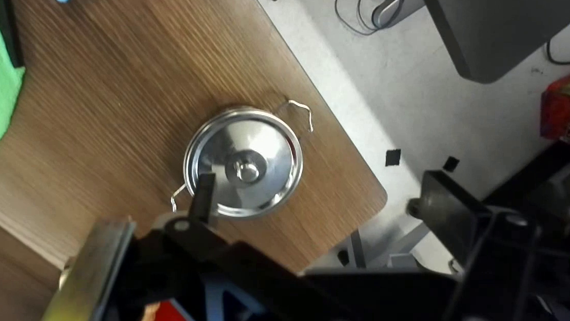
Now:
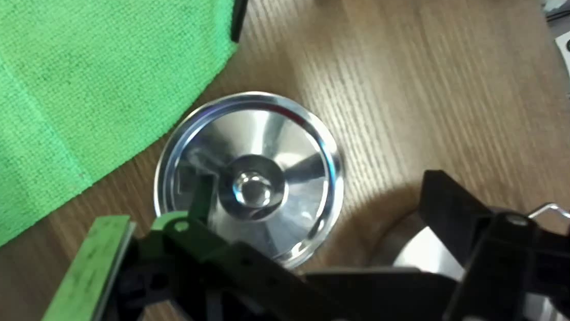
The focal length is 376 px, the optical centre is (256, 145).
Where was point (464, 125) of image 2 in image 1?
[204, 73]
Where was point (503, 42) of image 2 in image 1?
[214, 10]
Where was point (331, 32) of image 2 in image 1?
[87, 38]
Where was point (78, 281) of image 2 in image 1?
on the gripper
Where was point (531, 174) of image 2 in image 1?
[263, 91]
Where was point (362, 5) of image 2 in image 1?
[101, 13]
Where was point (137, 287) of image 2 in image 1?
on the gripper
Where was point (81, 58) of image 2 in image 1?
out of view
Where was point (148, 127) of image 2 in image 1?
out of view
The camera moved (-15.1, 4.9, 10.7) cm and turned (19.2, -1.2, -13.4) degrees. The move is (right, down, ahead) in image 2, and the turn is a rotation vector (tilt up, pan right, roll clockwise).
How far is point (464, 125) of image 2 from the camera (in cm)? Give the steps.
Match in image 1: (204, 73)
Lens distortion: small
With the camera's turn undone = (204, 73) rotated by (-19.2, 1.2, 13.4) degrees = (216, 190)
Disparity in x = 216 - 464 = -248 px
Pixels from centre = 216 - 256 = -40 px
Depth = (focal length * move right - pixels from centre * move ahead) / disparity = (376 * (-15.1) - (-40) * 10.7) / (-248) = (-5677.6 - (-428)) / (-248) = -5249.6 / (-248) = 21.2 cm
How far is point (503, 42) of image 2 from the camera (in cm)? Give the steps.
Match in image 1: (214, 10)
Lens distortion: small
With the camera's turn undone = (214, 10) rotated by (-19.2, 1.2, 13.4) degrees = (240, 136)
Disparity in x = 240 - 503 = -263 px
Pixels from centre = 240 - 256 = -16 px
Depth = (focal length * move right - pixels from centre * move ahead) / disparity = (376 * (-15.1) - (-16) * 10.7) / (-263) = (-5677.6 - (-171.2)) / (-263) = -5506.4 / (-263) = 20.9 cm
